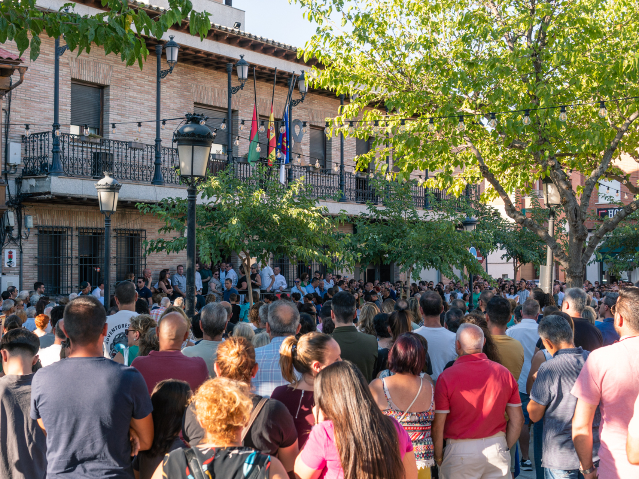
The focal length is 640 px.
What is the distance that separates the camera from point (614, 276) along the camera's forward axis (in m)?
35.4

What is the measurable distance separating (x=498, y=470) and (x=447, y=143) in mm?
8868

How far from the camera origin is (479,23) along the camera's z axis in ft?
39.4

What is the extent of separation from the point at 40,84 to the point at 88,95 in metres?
1.38

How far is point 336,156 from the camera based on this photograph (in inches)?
894

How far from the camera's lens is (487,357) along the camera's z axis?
191 inches

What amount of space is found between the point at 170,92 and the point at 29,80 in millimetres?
3899

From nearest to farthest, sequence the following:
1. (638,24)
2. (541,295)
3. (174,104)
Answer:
(541,295)
(638,24)
(174,104)

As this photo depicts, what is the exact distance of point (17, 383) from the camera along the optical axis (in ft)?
12.1

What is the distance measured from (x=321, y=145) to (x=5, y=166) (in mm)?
11159

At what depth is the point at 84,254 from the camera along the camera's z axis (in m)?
15.8

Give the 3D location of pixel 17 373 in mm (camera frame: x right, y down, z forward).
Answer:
(-1792, 794, 3756)

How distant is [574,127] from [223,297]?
310 inches

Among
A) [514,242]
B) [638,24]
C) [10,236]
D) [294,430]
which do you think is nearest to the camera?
[294,430]

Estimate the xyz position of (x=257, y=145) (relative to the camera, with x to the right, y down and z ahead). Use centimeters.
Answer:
(-165, -252, 1704)

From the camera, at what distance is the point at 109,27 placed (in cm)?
620

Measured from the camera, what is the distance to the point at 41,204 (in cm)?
1507

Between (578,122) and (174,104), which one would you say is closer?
(578,122)

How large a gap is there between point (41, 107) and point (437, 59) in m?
9.35

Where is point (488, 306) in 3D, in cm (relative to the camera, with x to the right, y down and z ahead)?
(158, 62, 599)

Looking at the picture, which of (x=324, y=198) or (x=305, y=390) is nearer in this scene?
(x=305, y=390)

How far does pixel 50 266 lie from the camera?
605 inches

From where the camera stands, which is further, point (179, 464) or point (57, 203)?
point (57, 203)
